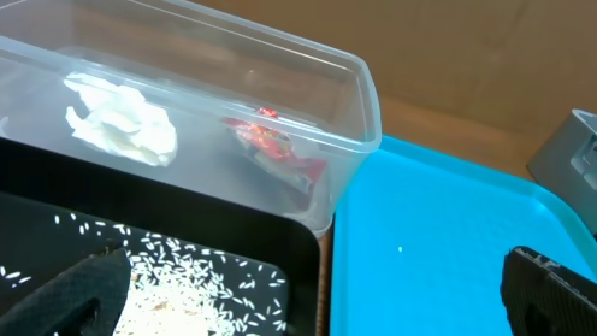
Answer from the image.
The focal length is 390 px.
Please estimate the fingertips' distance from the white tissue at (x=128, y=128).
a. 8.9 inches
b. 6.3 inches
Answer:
a.
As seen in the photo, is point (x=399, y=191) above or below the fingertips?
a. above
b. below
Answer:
a.
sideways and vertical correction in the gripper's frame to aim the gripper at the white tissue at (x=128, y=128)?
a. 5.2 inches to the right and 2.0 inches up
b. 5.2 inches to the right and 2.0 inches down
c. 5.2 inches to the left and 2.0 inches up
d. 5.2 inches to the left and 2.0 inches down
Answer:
d.
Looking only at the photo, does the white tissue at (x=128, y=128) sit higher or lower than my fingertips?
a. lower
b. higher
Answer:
b.
